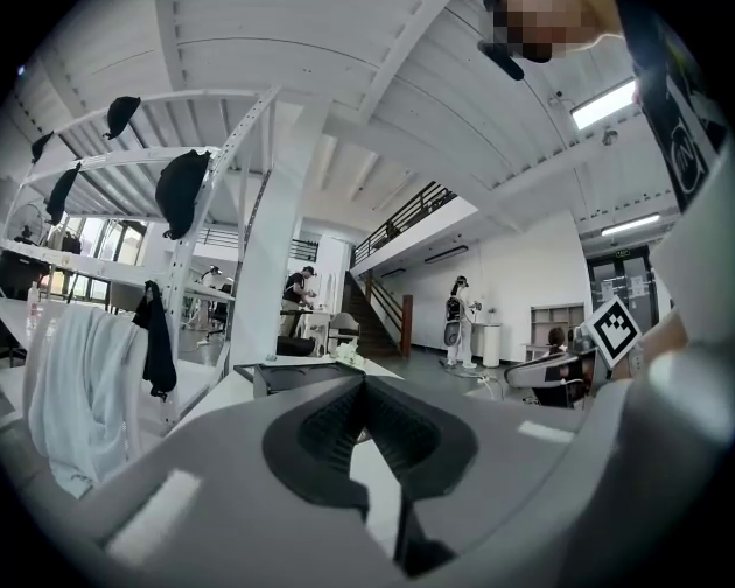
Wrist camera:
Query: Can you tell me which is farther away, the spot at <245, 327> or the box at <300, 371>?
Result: The spot at <245, 327>
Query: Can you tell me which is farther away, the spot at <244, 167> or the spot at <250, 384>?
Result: The spot at <244, 167>
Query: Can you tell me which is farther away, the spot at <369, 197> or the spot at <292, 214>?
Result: The spot at <369, 197>
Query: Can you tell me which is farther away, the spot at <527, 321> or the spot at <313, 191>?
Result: The spot at <313, 191>
